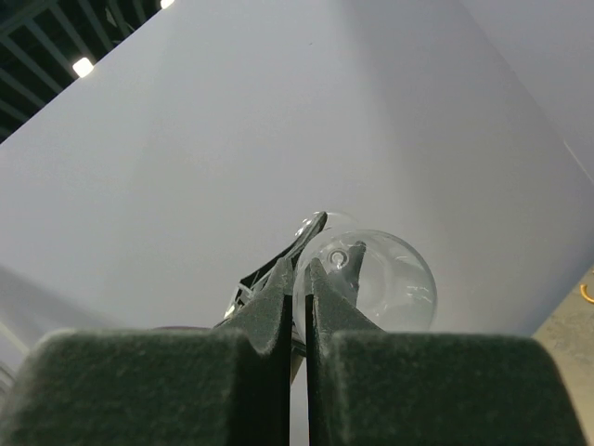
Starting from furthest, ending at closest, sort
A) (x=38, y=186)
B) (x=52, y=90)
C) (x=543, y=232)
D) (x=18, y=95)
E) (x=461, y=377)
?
(x=52, y=90) → (x=18, y=95) → (x=543, y=232) → (x=38, y=186) → (x=461, y=377)

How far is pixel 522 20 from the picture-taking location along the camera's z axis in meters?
0.648

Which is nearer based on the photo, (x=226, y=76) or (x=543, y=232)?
(x=226, y=76)

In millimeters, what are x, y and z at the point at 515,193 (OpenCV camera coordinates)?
(437, -70, 743)

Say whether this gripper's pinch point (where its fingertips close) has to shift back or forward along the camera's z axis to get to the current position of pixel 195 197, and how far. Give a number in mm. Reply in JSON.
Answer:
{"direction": "forward", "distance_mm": 505}

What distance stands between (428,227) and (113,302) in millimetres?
598

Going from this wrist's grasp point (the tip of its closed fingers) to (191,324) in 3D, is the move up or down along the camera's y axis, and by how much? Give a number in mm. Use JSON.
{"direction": "down", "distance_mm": 157}

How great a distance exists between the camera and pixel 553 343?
25.51 inches

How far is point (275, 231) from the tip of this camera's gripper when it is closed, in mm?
525

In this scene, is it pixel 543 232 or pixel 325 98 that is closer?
pixel 325 98

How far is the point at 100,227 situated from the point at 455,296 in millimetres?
675

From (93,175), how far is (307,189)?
38.0cm

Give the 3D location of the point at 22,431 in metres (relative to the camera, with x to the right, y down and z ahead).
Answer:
(-0.023, 0.017, 0.030)

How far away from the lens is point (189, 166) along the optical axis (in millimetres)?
654

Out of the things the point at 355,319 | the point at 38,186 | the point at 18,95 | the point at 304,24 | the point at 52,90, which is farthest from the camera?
the point at 52,90

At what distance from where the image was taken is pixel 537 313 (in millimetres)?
744

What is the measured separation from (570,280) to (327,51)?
2.235ft

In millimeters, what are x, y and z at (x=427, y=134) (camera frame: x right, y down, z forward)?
(243, -183, 711)

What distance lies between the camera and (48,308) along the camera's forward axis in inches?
24.63

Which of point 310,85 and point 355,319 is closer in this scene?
point 355,319

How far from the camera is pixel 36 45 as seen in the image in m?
2.022

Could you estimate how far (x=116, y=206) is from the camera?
638mm

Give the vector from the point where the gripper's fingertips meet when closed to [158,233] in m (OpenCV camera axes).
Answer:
(-0.257, -0.006, 0.497)

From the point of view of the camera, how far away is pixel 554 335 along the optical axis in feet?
2.160

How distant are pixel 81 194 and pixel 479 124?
763 millimetres

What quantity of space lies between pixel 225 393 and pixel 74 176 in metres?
0.721

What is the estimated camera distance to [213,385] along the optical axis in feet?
0.104
